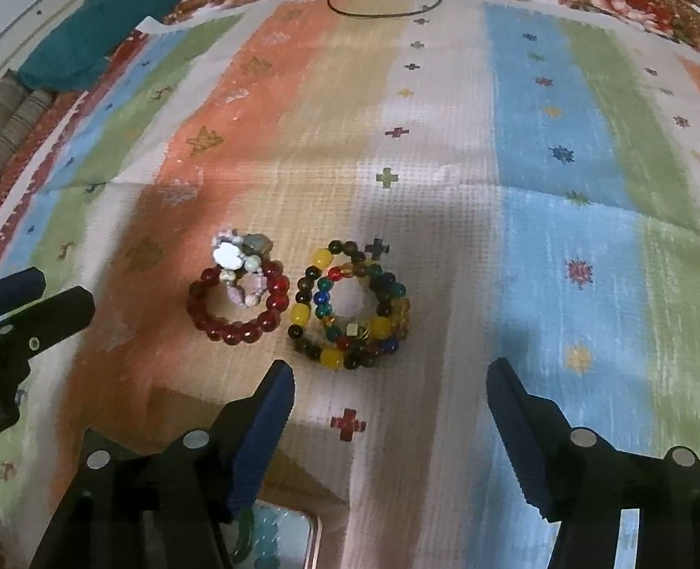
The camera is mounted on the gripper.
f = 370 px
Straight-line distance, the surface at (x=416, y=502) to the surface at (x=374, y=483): 3 cm.
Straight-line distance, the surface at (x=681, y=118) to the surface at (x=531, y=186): 29 cm.
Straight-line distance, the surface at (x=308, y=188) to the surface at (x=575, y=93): 30 cm.
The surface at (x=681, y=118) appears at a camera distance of 26 cm.
